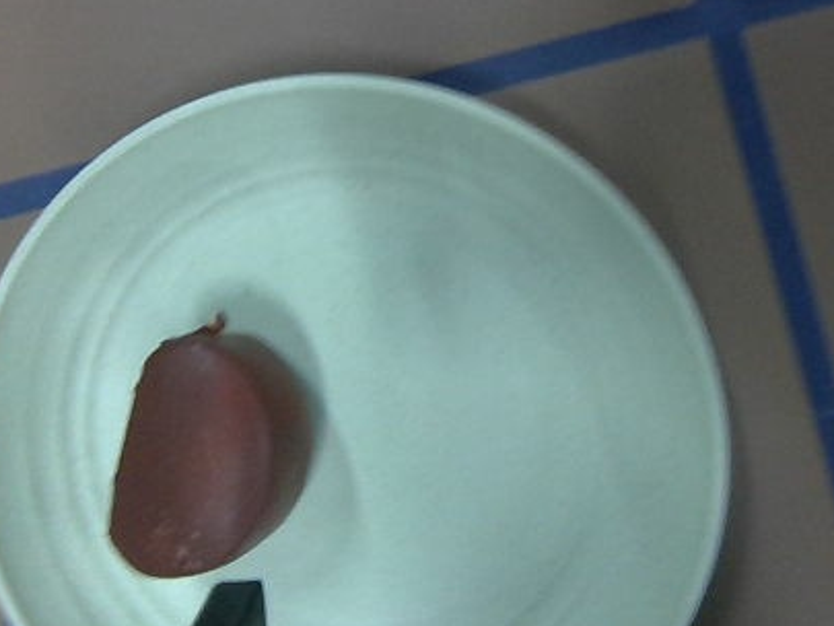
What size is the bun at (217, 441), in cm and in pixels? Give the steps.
Actual size ~ 6.1 cm
Opposite edges: (186, 575), (243, 337)
Size in pixels = sqrt((243 - 186)**2 + (575 - 337)**2) = 245 px
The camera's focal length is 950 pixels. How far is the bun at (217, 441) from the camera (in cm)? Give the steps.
Depth = focal length * actual size / size in pixels = 950 * 6.1 / 245 = 23.7 cm
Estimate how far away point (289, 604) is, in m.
0.272
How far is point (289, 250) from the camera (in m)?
0.268
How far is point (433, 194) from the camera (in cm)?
26.5
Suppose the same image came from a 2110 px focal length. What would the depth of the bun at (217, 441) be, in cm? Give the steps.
Depth = focal length * actual size / size in pixels = 2110 * 6.1 / 245 = 52.5 cm
